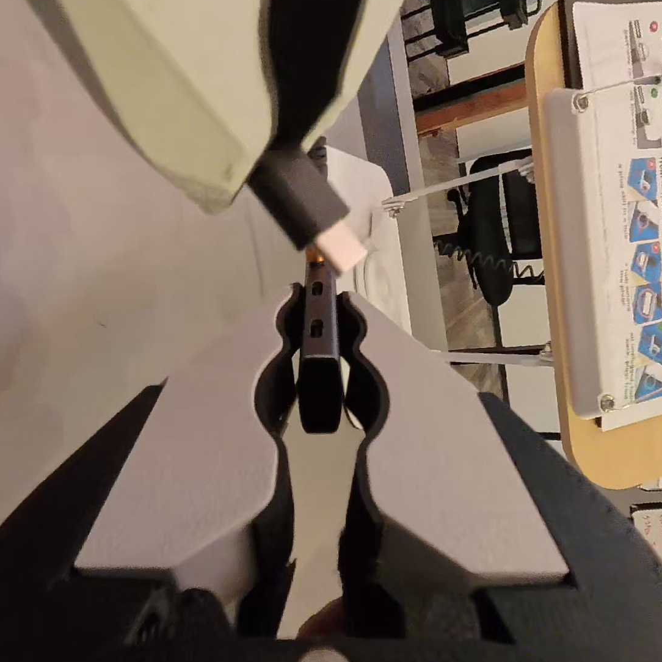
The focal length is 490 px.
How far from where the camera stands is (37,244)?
181mm

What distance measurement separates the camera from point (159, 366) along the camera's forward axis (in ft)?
0.739

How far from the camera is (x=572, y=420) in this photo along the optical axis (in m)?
0.348

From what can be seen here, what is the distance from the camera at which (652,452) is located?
373mm

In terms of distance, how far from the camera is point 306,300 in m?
0.125

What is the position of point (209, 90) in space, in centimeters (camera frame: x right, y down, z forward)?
(-1.4, -2.8, 5.7)

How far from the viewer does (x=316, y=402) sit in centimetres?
10.7

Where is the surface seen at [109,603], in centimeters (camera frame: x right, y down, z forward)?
(-2.7, 3.3, 5.8)

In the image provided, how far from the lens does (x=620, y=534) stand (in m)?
0.069

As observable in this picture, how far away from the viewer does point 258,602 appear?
0.263 meters

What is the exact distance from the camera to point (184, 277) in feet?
0.805
